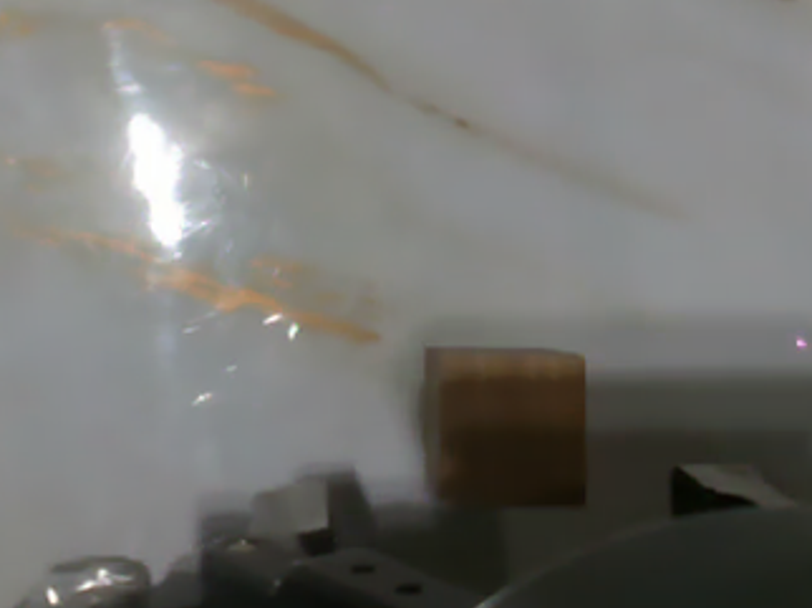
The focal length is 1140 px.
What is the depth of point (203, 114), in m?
0.261
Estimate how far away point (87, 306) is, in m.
0.258
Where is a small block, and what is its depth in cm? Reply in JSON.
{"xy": [503, 417], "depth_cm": 22.9}
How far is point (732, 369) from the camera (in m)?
0.260
